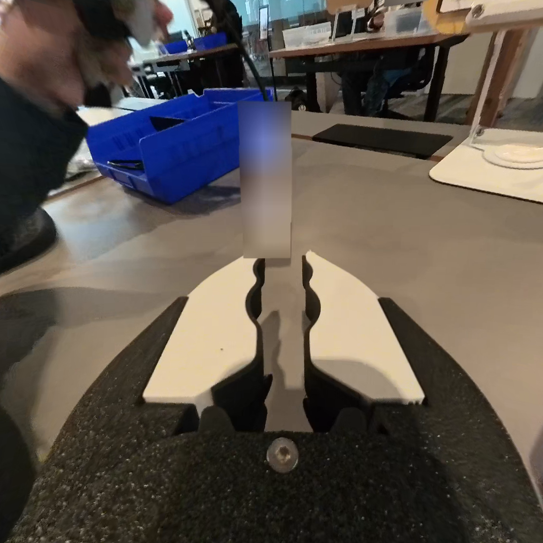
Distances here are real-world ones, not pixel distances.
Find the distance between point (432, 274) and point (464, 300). 4 centimeters.
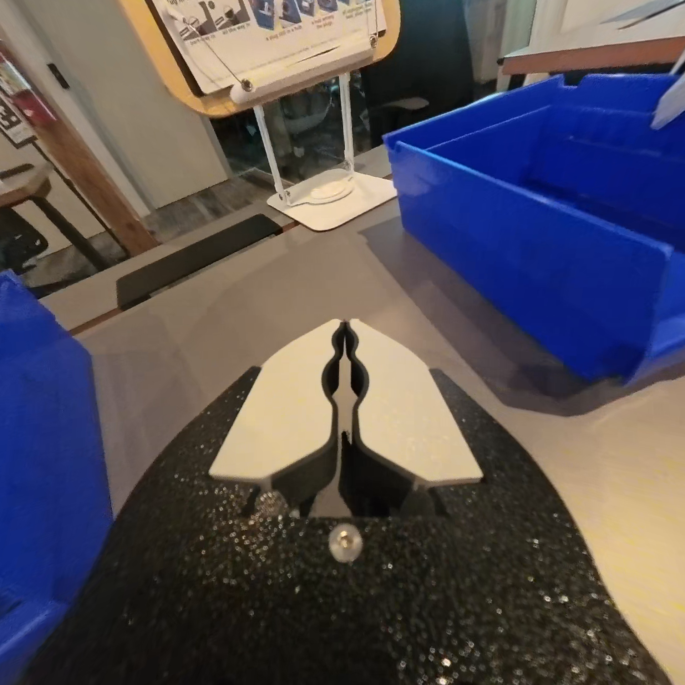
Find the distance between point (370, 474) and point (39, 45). 391 centimeters.
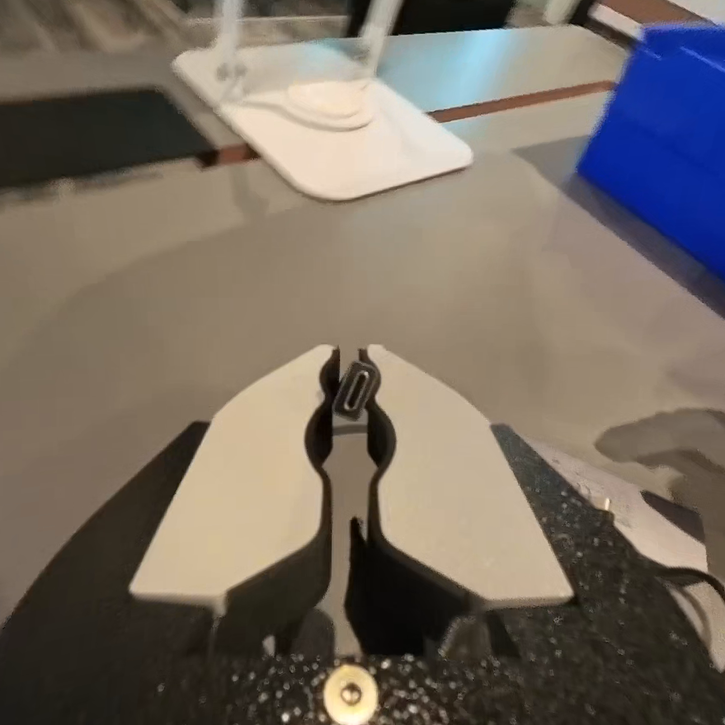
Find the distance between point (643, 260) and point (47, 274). 38 centimeters.
